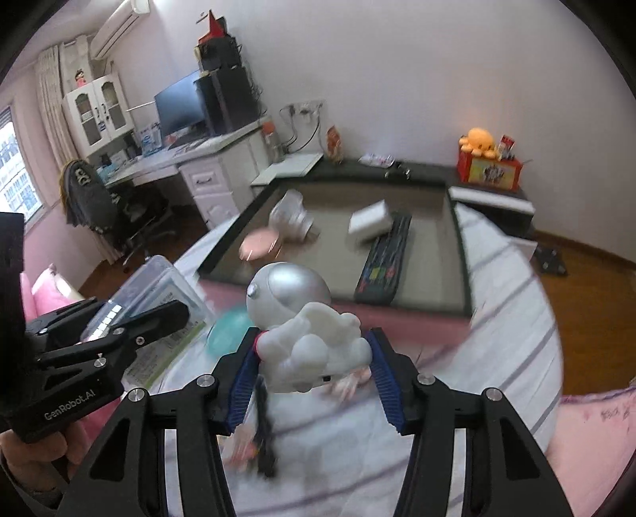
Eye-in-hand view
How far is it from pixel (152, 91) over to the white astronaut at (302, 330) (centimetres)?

About 231.2 centimetres.

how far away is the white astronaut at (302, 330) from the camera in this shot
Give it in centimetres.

About 9.3 centimetres.

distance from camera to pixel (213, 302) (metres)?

About 0.280 metres.

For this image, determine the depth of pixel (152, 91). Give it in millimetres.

About 1259 millimetres.

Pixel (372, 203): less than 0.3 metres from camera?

No.

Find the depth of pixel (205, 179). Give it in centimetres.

About 109.9 centimetres.

